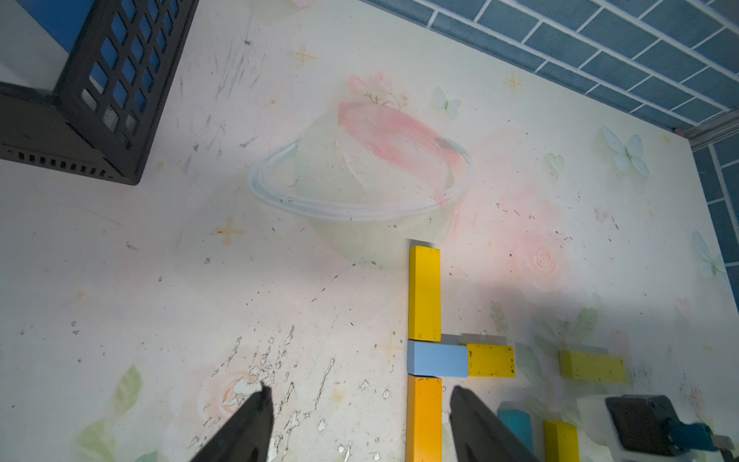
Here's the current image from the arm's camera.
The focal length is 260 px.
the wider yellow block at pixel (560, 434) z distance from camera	0.27 meters
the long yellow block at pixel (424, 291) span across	0.03 meters
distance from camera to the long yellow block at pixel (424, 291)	0.26 meters
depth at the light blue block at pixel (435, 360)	0.25 meters
